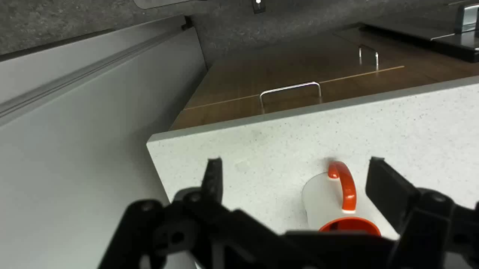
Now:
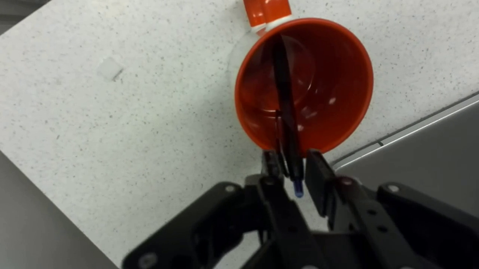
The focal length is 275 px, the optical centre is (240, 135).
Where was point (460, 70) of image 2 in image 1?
hidden
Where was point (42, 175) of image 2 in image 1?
hidden
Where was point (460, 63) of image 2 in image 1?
hidden
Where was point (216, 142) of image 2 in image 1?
[280, 215]
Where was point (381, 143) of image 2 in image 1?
hidden
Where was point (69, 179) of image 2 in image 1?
hidden
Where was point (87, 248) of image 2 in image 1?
hidden
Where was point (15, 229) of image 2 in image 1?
hidden
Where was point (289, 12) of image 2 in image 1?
[354, 209]
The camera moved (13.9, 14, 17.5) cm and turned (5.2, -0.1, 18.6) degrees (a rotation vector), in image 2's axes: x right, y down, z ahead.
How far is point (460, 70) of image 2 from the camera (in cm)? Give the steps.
Match in image 1: hidden, so can't triangulate
Estimated depth ≈ 26.5 cm
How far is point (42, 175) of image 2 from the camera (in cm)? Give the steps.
Match in image 1: hidden, so can't triangulate
Estimated depth ≈ 27.3 cm
